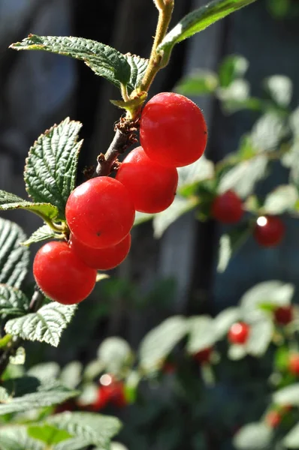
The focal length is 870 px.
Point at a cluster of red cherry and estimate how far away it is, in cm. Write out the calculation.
Location: (122, 199)
Endpoints: (48, 296), (194, 104)
Size in the image = √((194 - 48)² + (296 - 104)²) = 241 px
True size ≈ 4.3 cm
Distance = focal length · true size / size in the image = 870 · 4.3 / 241 = 15.5 cm
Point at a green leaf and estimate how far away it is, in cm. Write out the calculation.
Location: (83, 52)
Endpoints: (10, 45), (129, 69)
Size in the image = √((129 - 10)² + (69 - 45)²) = 121 px
True size ≈ 2.1 cm
Distance = focal length · true size / size in the image = 870 · 2.1 / 121 = 15.1 cm
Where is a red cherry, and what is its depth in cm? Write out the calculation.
Location: (173, 130)
Endpoints: (160, 93), (184, 165)
Size in the image = √((184 - 160)² + (165 - 93)²) = 76 px
True size ≈ 1.3 cm
Distance = focal length · true size / size in the image = 870 · 1.3 / 76 = 14.9 cm
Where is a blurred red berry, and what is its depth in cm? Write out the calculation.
Location: (227, 208)
Endpoints: (221, 222), (234, 192)
Size in the image = √((234 - 221)² + (222 - 192)²) = 33 px
True size ≈ 1.1 cm
Distance = focal length · true size / size in the image = 870 · 1.1 / 33 = 29.0 cm
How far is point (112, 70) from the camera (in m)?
0.15
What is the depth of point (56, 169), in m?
0.17
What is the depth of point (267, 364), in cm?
39.2
